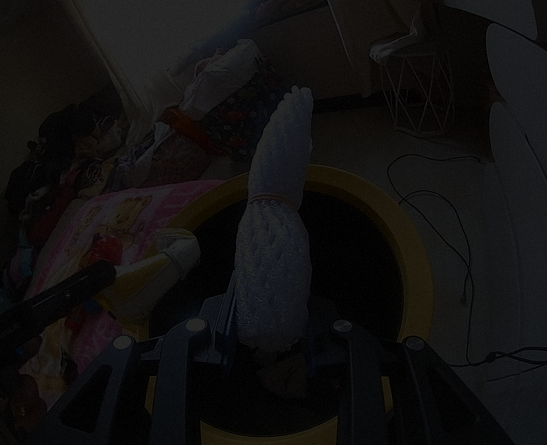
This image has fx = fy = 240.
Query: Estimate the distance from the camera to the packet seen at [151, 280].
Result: 15.3 cm
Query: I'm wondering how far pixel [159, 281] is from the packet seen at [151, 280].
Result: 0.7 cm
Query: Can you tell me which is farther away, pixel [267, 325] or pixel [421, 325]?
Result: Pixel [421, 325]
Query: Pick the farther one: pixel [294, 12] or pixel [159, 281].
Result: Pixel [294, 12]
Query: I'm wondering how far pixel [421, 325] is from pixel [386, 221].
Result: 8.6 cm
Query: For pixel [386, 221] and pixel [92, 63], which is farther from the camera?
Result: Pixel [92, 63]
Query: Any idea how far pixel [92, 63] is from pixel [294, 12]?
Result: 194.5 cm
